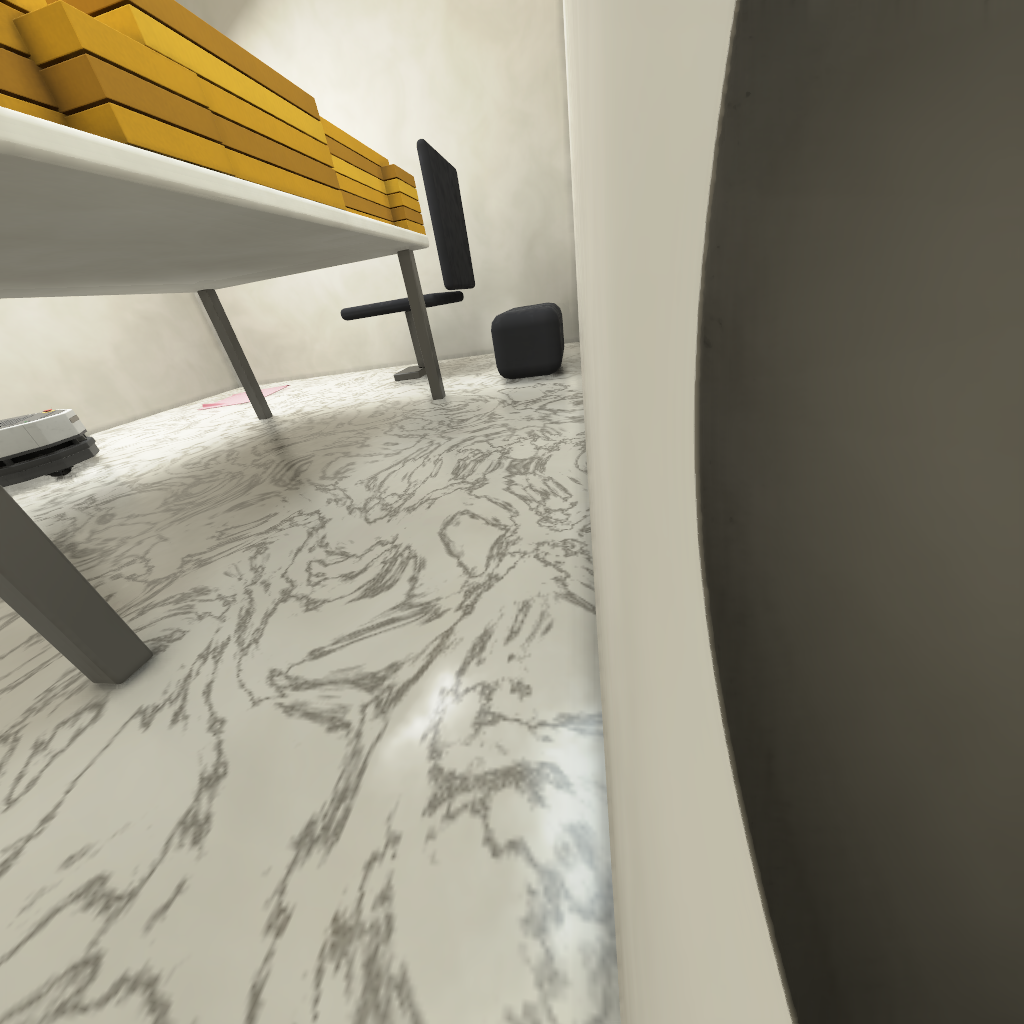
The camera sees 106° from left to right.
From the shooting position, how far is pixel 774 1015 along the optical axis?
1.2 centimetres

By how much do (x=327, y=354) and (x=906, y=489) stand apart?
415.7cm

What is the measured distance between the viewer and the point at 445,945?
12.04 inches

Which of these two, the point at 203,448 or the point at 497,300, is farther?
the point at 497,300

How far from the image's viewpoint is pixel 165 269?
1280 mm

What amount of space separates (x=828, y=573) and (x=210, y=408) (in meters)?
3.765

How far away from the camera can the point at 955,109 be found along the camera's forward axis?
0.279ft

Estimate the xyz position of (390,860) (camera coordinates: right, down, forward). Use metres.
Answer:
(-0.114, 0.328, 0.358)

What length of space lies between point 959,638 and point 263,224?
1334 mm

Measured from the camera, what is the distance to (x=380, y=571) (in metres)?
0.761

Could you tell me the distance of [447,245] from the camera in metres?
2.195

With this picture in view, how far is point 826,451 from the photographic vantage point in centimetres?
13.7

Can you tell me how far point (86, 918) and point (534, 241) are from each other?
11.614 ft

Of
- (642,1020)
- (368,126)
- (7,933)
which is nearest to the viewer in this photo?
(642,1020)

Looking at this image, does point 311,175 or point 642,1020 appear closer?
point 642,1020

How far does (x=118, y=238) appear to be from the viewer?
85.8 cm

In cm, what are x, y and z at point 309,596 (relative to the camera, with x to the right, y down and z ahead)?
(-38.5, 16.1, 72.4)

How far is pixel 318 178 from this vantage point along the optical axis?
3.387 feet

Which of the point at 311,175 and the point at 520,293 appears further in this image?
the point at 520,293

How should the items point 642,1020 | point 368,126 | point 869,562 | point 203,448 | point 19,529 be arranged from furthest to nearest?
point 368,126, point 203,448, point 19,529, point 869,562, point 642,1020

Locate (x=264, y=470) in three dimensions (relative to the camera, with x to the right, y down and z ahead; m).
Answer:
(-0.925, -0.155, 1.422)

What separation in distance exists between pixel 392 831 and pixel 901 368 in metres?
0.503

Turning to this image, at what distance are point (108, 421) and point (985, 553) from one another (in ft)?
13.461
